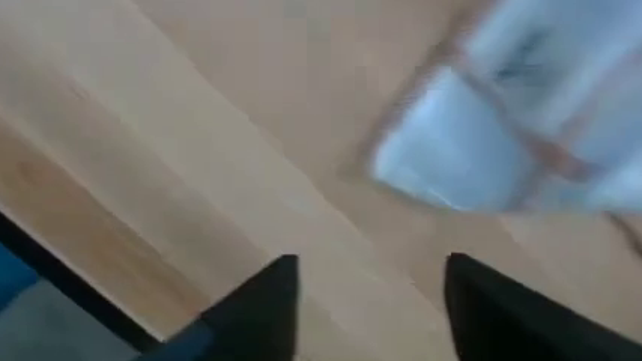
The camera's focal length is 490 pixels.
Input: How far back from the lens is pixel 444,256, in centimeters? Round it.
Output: around 19 cm
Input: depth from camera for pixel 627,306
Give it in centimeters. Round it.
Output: around 18 cm
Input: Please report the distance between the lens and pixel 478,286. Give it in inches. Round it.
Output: around 3 in
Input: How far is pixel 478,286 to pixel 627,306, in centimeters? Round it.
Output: around 14 cm
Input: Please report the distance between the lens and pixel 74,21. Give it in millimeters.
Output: around 182 mm
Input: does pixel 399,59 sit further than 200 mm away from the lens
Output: nope
